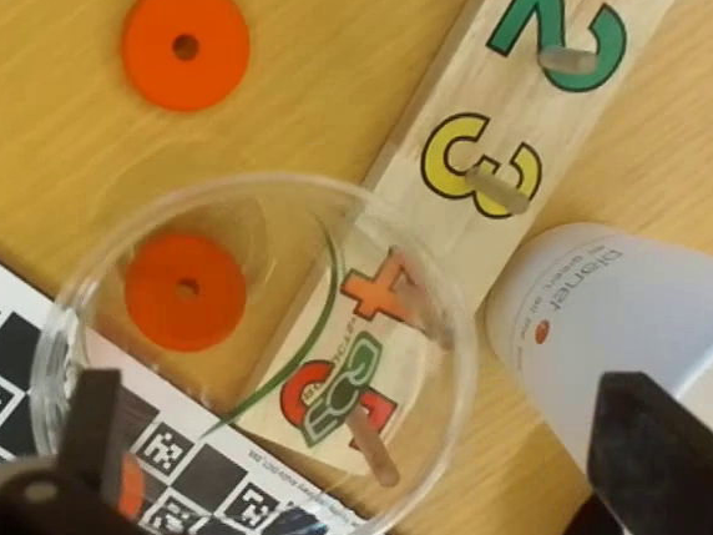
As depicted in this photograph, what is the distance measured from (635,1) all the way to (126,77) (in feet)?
0.501

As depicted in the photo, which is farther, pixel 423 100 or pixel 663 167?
pixel 663 167

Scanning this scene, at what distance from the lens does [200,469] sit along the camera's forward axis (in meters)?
0.306

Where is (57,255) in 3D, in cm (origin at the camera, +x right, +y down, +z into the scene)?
(-9.3, -0.4, 27.6)

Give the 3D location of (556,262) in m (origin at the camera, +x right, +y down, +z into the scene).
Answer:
(0.059, -0.001, 0.295)

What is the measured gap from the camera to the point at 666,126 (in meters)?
0.324

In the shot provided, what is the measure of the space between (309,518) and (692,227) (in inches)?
6.52

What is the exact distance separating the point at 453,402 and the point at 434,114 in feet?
0.336

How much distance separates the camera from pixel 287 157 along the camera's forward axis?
0.288 m

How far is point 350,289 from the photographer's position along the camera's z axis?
0.973ft

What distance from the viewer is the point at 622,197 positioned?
1.077ft

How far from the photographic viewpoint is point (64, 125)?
26.3 cm

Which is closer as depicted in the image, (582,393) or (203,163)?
(582,393)

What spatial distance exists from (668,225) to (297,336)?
13.5 cm

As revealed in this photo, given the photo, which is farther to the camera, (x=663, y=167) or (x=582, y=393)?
(x=663, y=167)

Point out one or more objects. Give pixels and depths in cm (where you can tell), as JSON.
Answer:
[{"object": "white paper cup", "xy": [709, 324], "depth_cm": 22.8}, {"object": "see-through plastic cup", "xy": [254, 375]}]

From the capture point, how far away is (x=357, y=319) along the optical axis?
301 millimetres

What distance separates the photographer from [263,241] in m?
0.289
